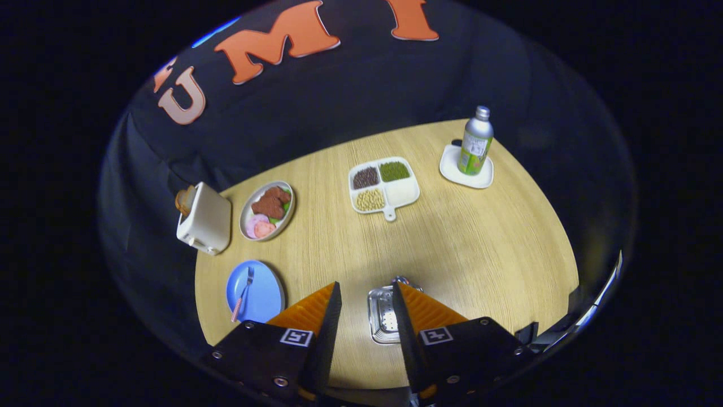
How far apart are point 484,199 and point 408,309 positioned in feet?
1.131

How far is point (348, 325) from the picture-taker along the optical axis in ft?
0.894

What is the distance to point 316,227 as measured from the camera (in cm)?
40.9

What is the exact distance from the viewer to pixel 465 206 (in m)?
0.344

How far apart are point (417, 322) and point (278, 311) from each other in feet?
1.164

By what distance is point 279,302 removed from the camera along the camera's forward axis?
0.315 m

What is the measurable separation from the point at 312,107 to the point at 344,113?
11.4 cm

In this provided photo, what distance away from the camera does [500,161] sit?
380mm

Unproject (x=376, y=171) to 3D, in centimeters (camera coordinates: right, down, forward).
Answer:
(2.4, -10.9, 43.5)

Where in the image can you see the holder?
(383, 316)

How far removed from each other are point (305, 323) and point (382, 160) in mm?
435

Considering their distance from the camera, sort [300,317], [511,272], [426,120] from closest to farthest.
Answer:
[300,317]
[511,272]
[426,120]

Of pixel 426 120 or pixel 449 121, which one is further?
pixel 426 120

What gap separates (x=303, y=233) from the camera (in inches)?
16.15

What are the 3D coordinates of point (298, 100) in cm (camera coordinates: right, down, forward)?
(-21.6, -40.3, 45.8)

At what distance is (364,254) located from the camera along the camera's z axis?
346 millimetres

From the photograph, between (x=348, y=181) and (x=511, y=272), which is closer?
(x=511, y=272)

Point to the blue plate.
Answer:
[265,299]

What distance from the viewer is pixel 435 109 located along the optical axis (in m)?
0.537
